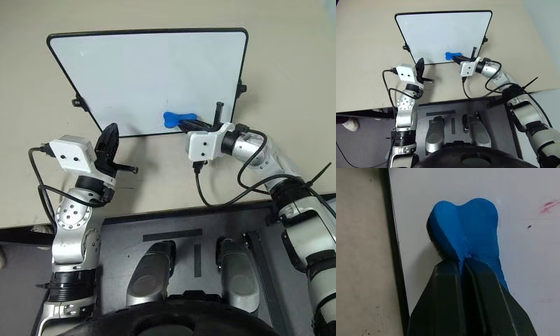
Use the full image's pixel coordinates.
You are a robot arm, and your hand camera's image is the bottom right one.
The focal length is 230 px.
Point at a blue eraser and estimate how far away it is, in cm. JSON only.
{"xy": [466, 233], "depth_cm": 10.9}
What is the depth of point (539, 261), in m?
0.105
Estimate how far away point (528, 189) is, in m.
0.115
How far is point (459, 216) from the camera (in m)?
0.112
